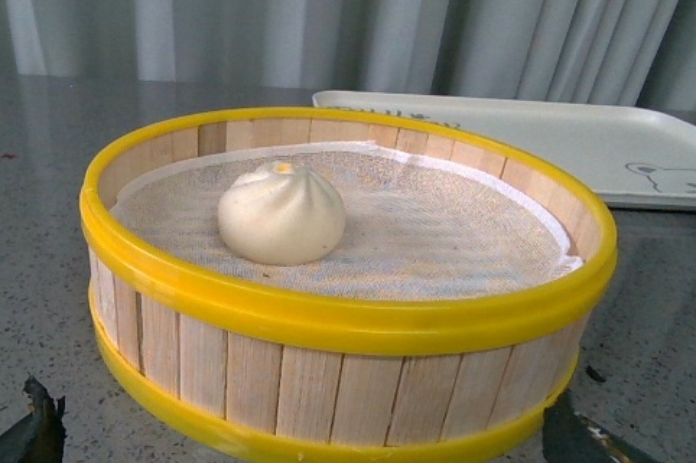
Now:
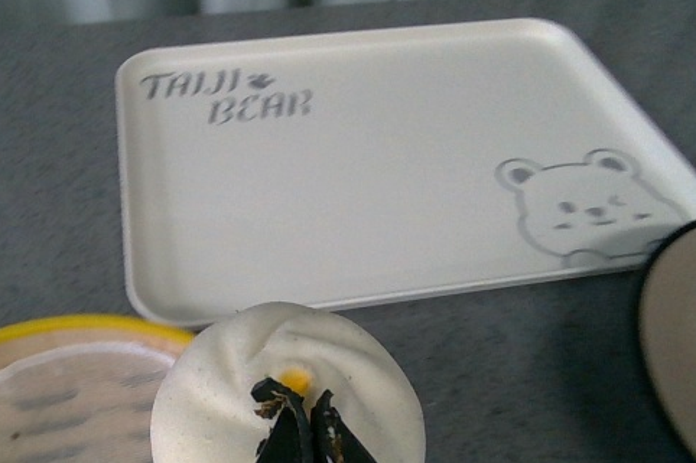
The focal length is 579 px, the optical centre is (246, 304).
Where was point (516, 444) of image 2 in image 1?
[685, 278]
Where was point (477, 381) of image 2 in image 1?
[638, 247]
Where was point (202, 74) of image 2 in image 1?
[372, 109]
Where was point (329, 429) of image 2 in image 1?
on the gripper
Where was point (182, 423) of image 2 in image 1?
moved
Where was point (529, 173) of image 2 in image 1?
[652, 169]
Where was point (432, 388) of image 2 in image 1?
hidden
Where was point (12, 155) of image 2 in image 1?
hidden
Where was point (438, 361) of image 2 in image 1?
hidden
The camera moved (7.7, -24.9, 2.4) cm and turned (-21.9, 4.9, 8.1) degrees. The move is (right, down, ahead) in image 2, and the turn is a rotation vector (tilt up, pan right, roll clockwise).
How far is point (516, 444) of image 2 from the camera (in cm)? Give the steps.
Match in image 1: (685, 278)
Lens distortion: small
Without the rotation = (685, 278) rotated by (21.9, -4.9, -8.1) degrees = (632, -15)
Disparity in y = -15 - 444 = -459 px
Pixels from centre = -15 - 304 = -319 px
Depth = (focal length * move down - pixels from centre * move ahead) / disparity = (579 * (-24.9) - (-319) * 2.4) / (-459) = (-14417.1 - (-765.6)) / (-459) = -13651.5 / (-459) = 29.7 cm
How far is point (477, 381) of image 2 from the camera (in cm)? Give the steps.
Match in image 1: (638, 247)
Lens distortion: small
Without the rotation = (638, 247) rotated by (21.9, -4.9, -8.1) degrees = (588, -46)
Disparity in y = -46 - 381 = -427 px
Pixels from centre = -46 - 304 = -350 px
Depth = (focal length * move down - pixels from centre * move ahead) / disparity = (579 * (-24.9) - (-350) * 2.4) / (-427) = (-14417.1 - (-840)) / (-427) = -13577.1 / (-427) = 31.8 cm
